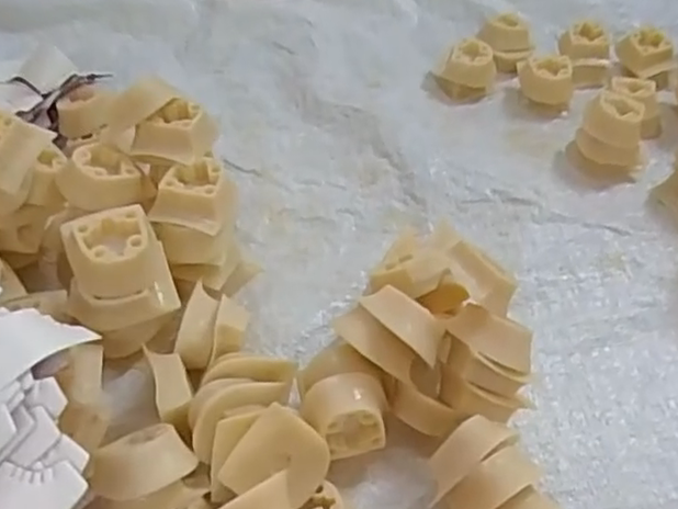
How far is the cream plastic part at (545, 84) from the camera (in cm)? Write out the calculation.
Opposite edges: (547, 55), (547, 114)
Real size ≈ 4.5 cm
Apparent size = 114 - 55 = 59 px
Focal length ≈ 700 px
Distance = focal length × real size / apparent size = 700 × 4.5 / 59 = 53.4 cm
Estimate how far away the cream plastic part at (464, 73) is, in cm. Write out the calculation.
Opposite edges: (432, 71), (496, 71)
Real size ≈ 4.9 cm
Apparent size = 496 - 432 = 64 px
Distance = focal length × real size / apparent size = 700 × 4.9 / 64 = 53.6 cm
